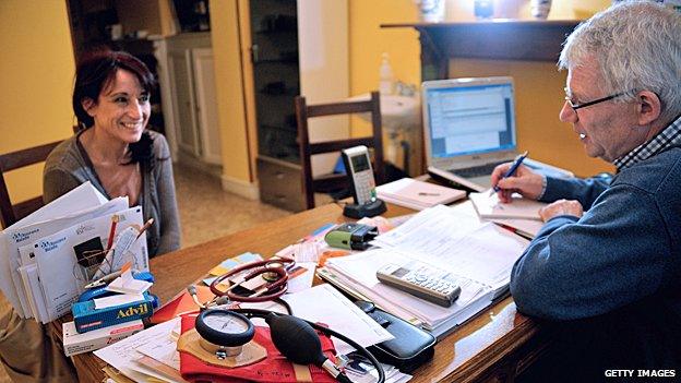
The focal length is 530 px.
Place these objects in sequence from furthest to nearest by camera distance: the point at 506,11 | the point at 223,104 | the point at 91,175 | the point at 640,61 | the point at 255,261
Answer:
the point at 223,104
the point at 506,11
the point at 91,175
the point at 255,261
the point at 640,61

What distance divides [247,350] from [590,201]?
3.63ft

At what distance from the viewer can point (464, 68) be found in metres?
2.79

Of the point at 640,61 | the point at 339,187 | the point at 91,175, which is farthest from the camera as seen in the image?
the point at 339,187

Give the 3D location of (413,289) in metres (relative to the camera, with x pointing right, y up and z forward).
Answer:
(0.14, -0.19, 1.01)

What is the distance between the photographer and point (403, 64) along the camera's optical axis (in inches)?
126

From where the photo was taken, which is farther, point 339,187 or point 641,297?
point 339,187

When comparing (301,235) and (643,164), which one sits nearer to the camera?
(643,164)

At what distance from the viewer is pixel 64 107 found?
284 centimetres

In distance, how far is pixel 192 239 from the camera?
3.25 m

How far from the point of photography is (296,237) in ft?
4.59

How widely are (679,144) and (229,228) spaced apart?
2.79 metres

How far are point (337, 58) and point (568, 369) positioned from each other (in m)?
2.68

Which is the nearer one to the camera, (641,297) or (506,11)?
(641,297)

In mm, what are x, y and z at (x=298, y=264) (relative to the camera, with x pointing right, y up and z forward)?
(-96, -166, 1208)

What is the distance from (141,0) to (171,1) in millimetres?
471

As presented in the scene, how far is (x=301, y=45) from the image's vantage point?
3.29m

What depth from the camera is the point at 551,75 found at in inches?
96.0

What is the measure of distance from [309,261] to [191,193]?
3.07 m

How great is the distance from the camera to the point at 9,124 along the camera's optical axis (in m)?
2.67

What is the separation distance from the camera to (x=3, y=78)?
263 centimetres

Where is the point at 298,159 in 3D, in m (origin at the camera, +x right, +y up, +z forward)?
(-0.29, 0.21, 3.60)

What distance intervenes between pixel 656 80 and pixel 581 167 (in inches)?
64.5
